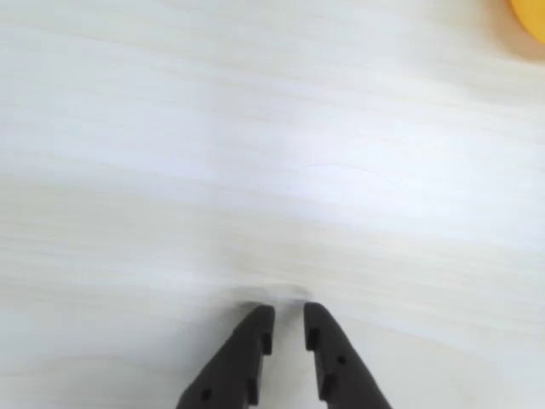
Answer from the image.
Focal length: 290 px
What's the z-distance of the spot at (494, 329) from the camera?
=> 12.5 cm
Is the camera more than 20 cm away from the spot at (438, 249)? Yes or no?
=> no
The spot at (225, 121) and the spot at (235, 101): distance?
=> 0.9 cm
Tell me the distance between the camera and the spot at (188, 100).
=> 12.0 cm
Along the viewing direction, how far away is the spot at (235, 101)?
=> 12.1 cm
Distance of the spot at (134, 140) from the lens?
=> 12.0 cm
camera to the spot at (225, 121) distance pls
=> 12.1 cm
